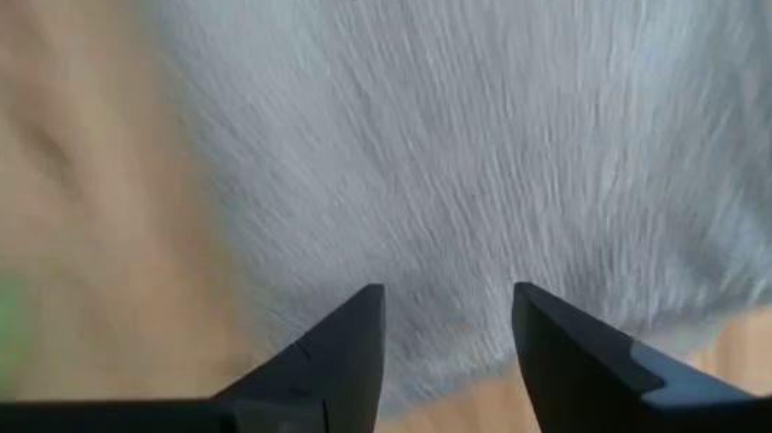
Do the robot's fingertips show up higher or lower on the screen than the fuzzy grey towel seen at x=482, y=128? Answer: lower
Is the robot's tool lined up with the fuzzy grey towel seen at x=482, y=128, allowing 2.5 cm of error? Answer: no
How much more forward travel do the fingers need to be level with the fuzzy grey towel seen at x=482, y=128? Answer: 24 mm
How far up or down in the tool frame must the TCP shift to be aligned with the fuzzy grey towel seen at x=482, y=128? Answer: 37 mm up
